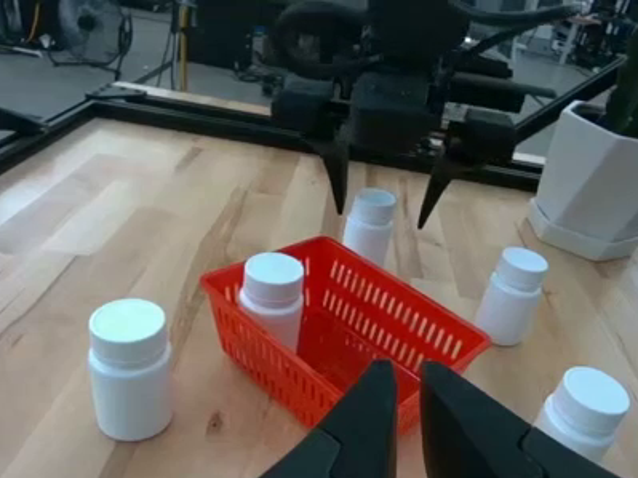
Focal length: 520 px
### Which direction, left or right, must x grow across the image so that the bottle located at (128,352) gets a smaller x than the cap located at (590,397)?
right

### If a plate must go to the left of both the cap located at (590,397) and the bottle located at (128,352) in the image, which one must it go beside, the bottle located at (128,352) or the cap located at (590,397)?
the bottle

